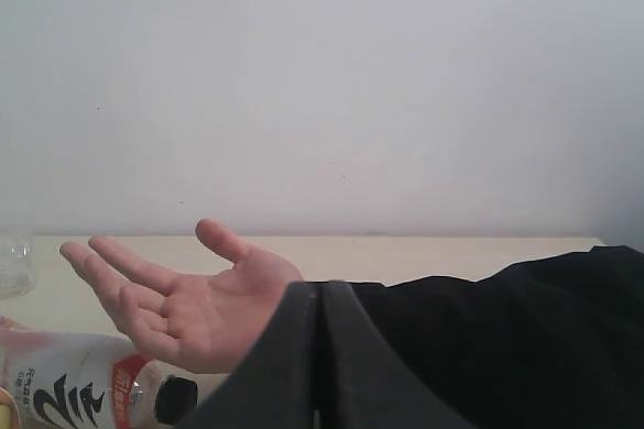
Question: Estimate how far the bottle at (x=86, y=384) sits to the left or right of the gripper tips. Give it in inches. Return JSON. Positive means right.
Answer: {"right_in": -6.0}

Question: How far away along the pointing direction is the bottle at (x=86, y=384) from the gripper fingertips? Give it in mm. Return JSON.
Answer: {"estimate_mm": 193}

